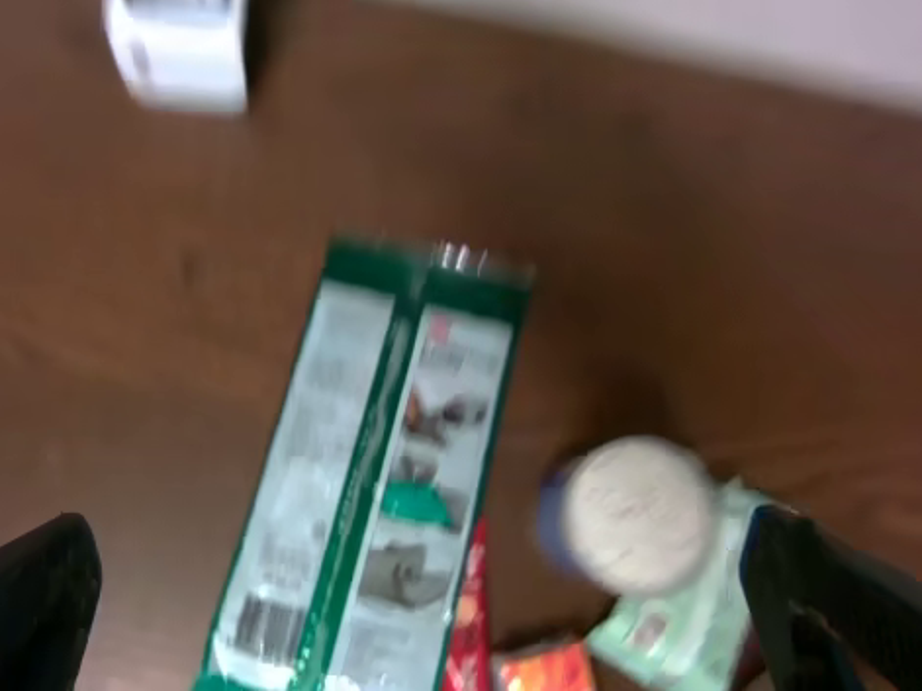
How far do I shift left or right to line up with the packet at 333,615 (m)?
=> Best guess: 0.045 meters left.
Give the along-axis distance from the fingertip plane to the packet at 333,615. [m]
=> 0.192 meters.
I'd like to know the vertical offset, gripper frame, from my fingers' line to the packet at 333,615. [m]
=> Offset is 0.225 meters down.
